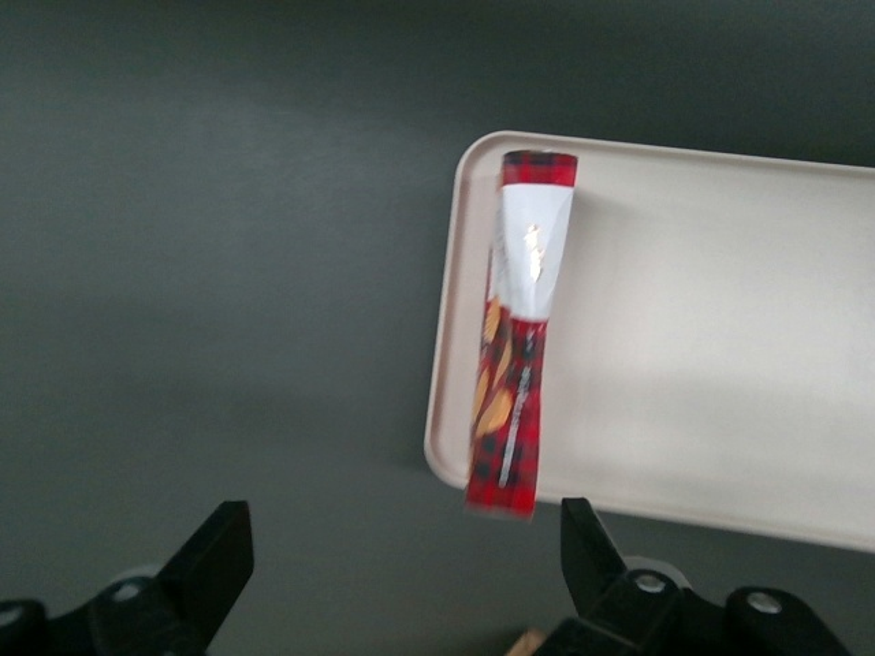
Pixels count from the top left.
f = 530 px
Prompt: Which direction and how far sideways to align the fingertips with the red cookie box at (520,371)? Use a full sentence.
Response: Taken left-right from the claw, the red cookie box is located 5.7 cm right.

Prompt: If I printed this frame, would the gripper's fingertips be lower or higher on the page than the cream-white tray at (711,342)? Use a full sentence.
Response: In the frame, the gripper's fingertips appear lower than the cream-white tray at (711,342).

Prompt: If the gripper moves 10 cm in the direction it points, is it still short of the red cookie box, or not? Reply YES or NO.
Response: YES

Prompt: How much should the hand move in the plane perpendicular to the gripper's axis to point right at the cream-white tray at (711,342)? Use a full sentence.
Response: To point right at the cream-white tray, I need to shift 20.9 cm right and 1.0 cm up.

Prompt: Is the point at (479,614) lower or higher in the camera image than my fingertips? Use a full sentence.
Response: The point at (479,614) is lower in the camera image.

